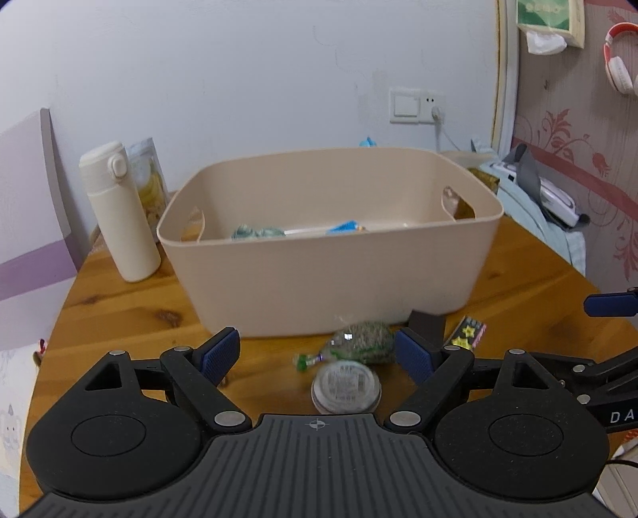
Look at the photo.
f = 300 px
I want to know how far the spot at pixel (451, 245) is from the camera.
The scene depth at the spot at pixel (451, 245) is 20.2 centimeters.

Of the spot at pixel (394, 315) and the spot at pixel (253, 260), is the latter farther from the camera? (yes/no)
no

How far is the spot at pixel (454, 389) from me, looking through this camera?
The distance from the camera to the spot at pixel (454, 389) comes out to 7.3 centimeters.

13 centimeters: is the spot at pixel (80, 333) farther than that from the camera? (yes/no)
yes

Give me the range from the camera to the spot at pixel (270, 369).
The range from the camera to the spot at pixel (270, 369) is 23.9 centimeters.

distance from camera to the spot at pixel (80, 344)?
Seen from the camera, the spot at pixel (80, 344) lies at a depth of 25.3 centimeters.

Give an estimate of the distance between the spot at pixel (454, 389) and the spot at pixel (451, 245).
The vector from the spot at pixel (454, 389) to the spot at pixel (451, 245) has a length of 15.0 centimeters.

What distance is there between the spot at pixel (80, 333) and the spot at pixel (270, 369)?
Measured in 3D, the distance from the spot at pixel (80, 333) to the spot at pixel (270, 369) is 24.8 centimeters.

